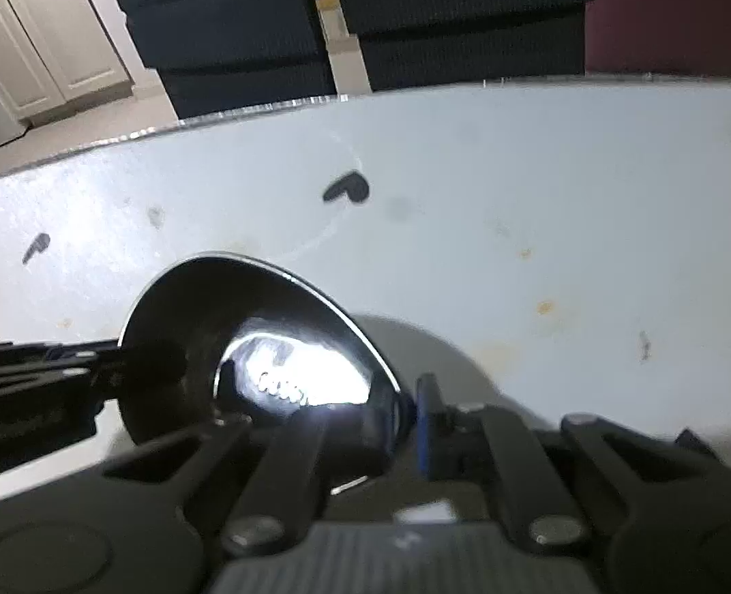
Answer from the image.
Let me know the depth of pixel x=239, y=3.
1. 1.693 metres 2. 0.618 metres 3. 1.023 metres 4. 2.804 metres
2.
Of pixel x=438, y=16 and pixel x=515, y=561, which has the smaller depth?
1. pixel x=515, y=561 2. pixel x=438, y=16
1.
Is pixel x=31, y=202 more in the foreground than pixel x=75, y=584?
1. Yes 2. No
2.
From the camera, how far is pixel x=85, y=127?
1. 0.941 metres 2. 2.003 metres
2.
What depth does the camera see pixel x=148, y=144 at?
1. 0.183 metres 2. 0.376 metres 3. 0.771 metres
2.
